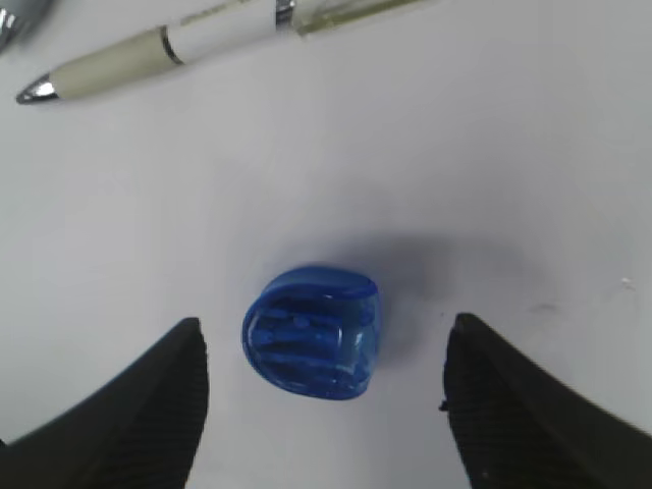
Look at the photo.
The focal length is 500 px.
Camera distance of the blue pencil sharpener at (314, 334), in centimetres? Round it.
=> The depth is 15cm.
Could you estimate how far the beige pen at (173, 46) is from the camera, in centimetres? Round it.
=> The depth is 15cm.
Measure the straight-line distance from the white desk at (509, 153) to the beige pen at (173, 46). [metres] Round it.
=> Straight line: 0.10m.
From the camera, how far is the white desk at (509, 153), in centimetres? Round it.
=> It's about 14cm away.
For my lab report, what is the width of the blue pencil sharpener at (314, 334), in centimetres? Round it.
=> Looks like 4cm.
